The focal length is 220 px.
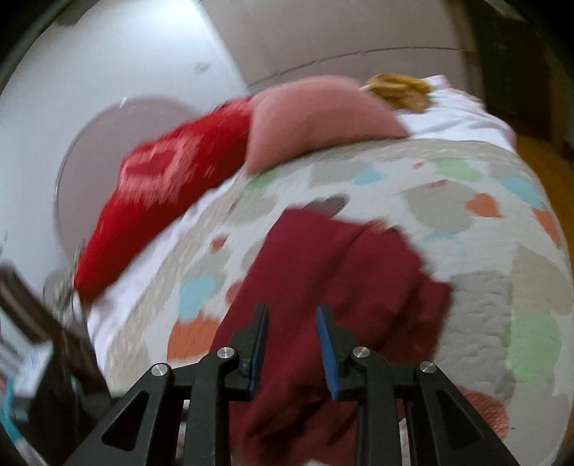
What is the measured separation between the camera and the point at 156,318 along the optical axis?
0.35m

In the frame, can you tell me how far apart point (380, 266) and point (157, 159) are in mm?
709

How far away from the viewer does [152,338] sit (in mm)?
319

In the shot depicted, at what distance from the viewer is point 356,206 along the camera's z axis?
13.18 inches

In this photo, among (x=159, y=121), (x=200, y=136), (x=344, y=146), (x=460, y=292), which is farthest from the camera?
(x=159, y=121)

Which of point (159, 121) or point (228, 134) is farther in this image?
point (159, 121)

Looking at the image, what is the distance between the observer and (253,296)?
9.10 inches

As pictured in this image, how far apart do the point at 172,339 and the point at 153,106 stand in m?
1.74

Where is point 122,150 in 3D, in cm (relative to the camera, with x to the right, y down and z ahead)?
(-114.4, -71.0, 108.4)

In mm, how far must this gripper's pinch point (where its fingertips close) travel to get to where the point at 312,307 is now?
76

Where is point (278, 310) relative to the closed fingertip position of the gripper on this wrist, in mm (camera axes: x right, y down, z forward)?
(-10, 20, 81)

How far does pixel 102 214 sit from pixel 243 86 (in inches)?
84.57

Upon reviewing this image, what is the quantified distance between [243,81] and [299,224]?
7.844 ft

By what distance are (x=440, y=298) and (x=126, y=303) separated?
0.60 meters

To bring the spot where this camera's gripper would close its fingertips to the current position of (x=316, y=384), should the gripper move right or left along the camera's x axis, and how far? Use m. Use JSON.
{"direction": "right", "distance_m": 0.022}

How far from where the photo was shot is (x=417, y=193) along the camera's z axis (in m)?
0.30

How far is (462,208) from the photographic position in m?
0.24

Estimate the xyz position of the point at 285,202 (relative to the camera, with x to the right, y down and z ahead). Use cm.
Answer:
(-0.6, -9.9, 42.5)

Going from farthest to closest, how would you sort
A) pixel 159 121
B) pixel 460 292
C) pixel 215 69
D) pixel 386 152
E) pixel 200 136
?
pixel 215 69 > pixel 159 121 > pixel 200 136 > pixel 386 152 > pixel 460 292

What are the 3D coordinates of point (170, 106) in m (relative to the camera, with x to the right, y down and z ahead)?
(-0.937, -1.170, 1.288)

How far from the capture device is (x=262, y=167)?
497 millimetres

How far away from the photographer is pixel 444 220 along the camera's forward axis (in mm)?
245

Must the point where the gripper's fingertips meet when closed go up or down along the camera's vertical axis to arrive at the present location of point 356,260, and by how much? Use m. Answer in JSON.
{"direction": "up", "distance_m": 0.030}

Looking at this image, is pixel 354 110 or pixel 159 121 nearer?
pixel 354 110

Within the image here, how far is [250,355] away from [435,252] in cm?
24.7

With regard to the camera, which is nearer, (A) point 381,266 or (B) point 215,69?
(A) point 381,266

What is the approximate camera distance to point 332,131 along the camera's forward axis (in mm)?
447
